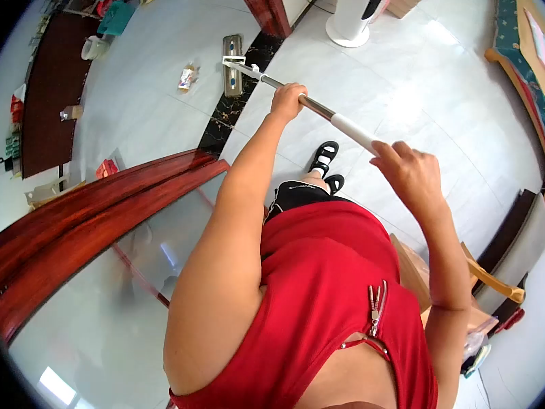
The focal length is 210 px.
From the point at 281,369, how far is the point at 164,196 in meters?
0.771

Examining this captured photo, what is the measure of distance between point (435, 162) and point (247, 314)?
0.296 metres

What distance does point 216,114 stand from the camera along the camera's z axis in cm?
126.3

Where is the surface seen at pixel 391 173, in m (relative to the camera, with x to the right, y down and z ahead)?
(0.166, -0.042, 0.257)

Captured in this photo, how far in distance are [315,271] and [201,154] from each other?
1293 millimetres

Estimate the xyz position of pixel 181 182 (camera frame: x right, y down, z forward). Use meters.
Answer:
(-0.424, -0.099, 0.909)

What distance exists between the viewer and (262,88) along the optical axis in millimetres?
1148

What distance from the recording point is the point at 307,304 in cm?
19.3

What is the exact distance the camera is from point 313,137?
1257 millimetres

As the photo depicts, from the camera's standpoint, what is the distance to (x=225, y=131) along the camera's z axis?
4.245 feet

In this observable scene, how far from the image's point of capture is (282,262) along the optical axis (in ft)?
0.871

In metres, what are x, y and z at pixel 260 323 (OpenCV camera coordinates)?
(-0.012, 0.106, 0.164)

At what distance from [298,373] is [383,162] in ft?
0.922

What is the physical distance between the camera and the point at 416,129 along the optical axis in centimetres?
104.4

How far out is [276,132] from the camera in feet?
1.388

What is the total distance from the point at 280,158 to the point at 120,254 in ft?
3.421

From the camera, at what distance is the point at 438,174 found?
0.221 m
